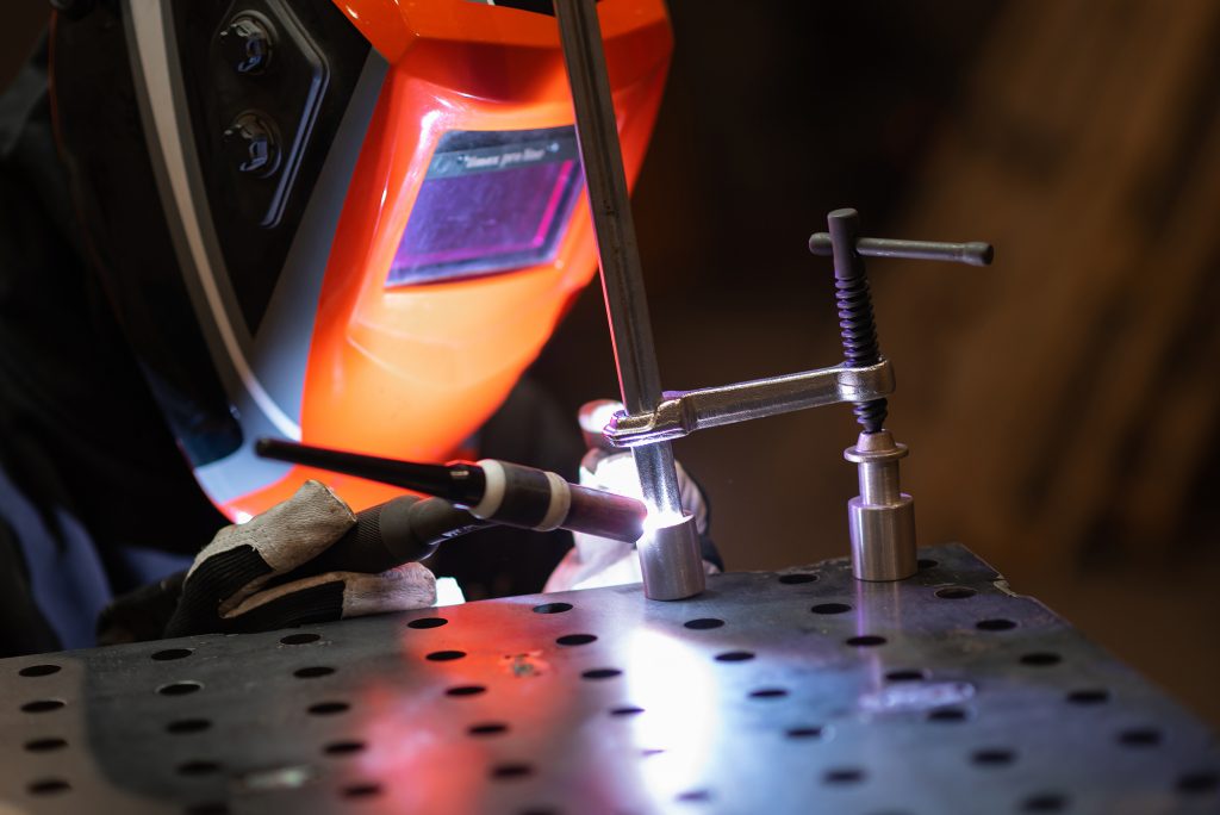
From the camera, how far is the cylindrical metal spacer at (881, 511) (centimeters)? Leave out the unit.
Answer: 95.5
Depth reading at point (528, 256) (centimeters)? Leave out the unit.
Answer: 117.4
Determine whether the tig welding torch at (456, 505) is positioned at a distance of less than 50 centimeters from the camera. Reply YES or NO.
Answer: NO
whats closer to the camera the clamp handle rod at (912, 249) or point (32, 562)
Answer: clamp handle rod at (912, 249)
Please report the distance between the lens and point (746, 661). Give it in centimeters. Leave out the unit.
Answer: 88.5
